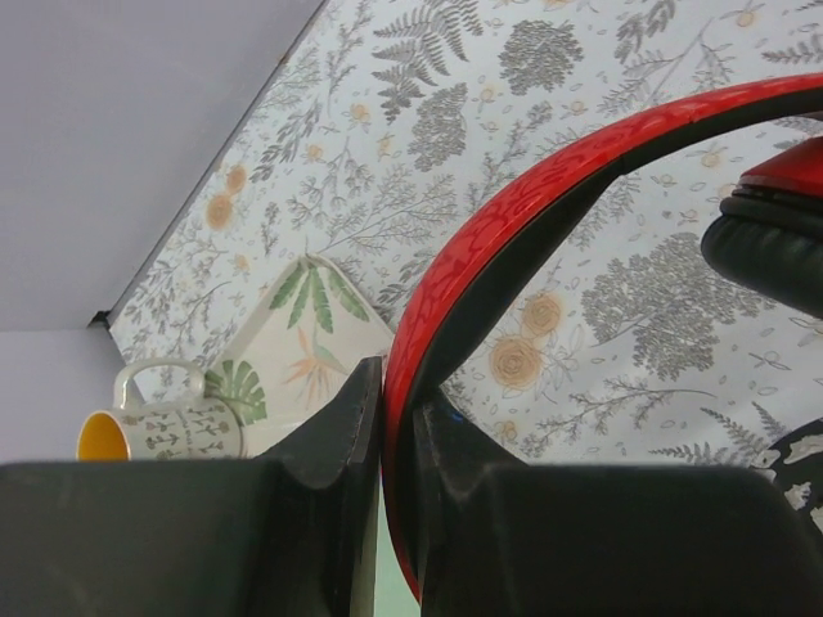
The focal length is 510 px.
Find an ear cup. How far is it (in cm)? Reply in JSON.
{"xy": [764, 244], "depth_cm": 11.8}
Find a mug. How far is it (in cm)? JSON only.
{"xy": [189, 427], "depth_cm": 46.0}
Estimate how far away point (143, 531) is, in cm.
3.1
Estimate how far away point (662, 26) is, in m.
0.335
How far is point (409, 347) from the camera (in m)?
0.110
